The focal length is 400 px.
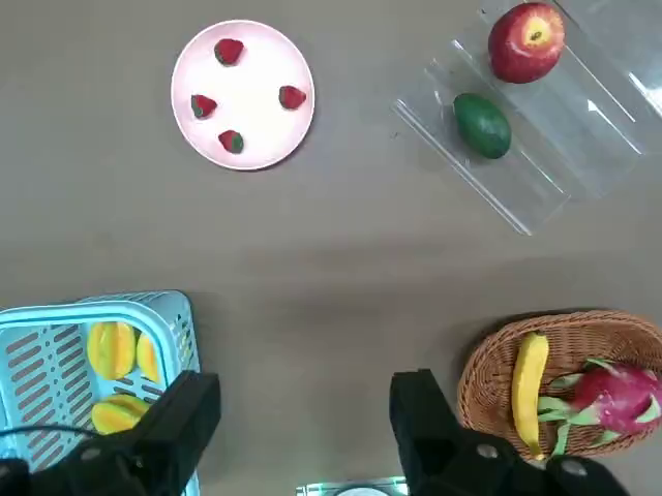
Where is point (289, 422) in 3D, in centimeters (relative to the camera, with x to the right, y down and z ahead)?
(-7.7, 29.0, 67.9)

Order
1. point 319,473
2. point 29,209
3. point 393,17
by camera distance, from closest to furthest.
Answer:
1. point 393,17
2. point 29,209
3. point 319,473

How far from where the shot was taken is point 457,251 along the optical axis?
62.7 centimetres

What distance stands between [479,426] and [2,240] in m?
0.795

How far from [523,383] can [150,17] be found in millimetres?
766

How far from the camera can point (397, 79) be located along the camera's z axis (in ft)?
1.882

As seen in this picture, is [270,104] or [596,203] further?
[596,203]

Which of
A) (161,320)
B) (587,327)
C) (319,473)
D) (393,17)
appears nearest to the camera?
(161,320)

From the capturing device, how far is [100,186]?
59.1 cm

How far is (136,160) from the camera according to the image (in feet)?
1.920

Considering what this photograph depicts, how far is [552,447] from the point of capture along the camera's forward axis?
2.092ft

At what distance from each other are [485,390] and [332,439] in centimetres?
27.2

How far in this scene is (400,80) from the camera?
574 millimetres

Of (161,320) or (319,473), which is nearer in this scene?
(161,320)

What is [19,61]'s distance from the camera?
0.554 metres

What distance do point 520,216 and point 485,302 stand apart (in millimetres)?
146

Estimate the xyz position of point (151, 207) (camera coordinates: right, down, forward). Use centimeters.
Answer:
(-27.5, -6.8, 59.9)

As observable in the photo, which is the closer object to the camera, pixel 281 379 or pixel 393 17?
pixel 393 17

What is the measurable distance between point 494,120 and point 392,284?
278 mm

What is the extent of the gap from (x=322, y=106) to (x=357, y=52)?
9.0 centimetres

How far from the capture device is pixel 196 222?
23.85 inches

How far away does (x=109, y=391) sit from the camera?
650 millimetres

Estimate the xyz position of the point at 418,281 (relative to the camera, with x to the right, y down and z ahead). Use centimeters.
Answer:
(13.3, 4.6, 63.5)
